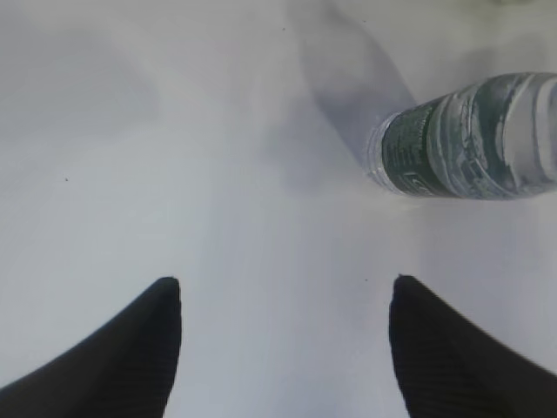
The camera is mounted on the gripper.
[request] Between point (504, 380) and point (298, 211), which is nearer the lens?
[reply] Going with point (504, 380).
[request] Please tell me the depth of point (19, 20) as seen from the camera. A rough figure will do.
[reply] About 25 cm from the camera.
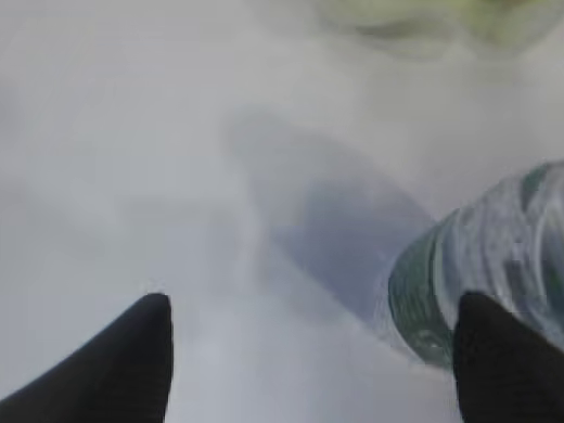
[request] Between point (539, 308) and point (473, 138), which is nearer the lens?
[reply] Going with point (539, 308).
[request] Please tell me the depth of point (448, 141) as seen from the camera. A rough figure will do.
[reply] About 25 cm from the camera.
